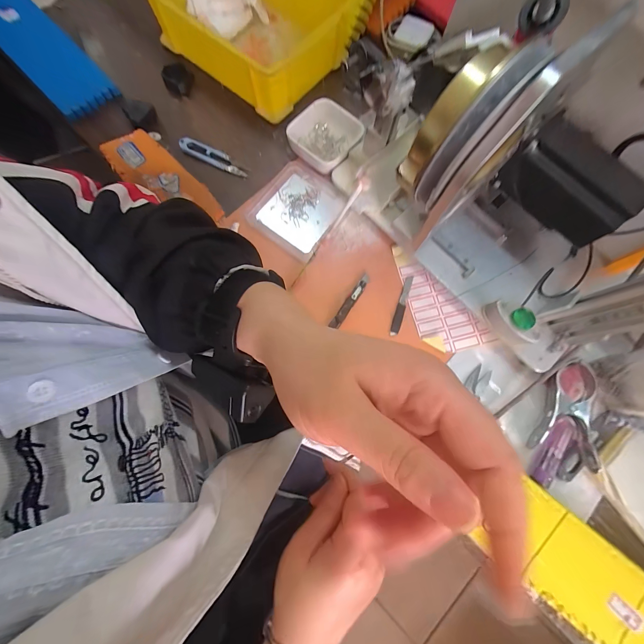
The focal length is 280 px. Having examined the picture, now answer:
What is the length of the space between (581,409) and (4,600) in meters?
0.457

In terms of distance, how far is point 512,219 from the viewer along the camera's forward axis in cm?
35.5

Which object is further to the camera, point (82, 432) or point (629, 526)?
point (629, 526)

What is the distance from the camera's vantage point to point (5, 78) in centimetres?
54.0

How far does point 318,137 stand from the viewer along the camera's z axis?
398mm

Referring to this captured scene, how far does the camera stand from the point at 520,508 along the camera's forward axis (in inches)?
3.79

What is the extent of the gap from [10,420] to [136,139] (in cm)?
38.0

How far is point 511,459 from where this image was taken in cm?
10.2

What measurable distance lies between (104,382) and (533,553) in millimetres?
405

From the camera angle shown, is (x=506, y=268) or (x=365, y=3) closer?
(x=506, y=268)

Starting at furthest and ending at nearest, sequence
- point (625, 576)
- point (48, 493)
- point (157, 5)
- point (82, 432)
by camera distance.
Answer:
point (157, 5) > point (625, 576) > point (82, 432) > point (48, 493)

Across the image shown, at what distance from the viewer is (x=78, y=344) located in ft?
0.653

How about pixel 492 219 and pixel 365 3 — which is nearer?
pixel 492 219

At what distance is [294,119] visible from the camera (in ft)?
1.233

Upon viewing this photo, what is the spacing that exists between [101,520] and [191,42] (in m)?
0.550

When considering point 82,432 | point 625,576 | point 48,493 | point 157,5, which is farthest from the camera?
point 157,5

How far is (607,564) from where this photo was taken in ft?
0.891

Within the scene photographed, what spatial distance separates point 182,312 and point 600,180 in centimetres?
38.3

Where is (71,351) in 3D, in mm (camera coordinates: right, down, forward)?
(-171, 20, 194)

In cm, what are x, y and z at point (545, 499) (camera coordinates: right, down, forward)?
(22.4, 17.7, 28.4)

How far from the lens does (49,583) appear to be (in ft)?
0.424

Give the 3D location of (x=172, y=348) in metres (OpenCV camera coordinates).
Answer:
(-0.122, 0.022, 0.233)

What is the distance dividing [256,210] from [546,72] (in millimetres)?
302
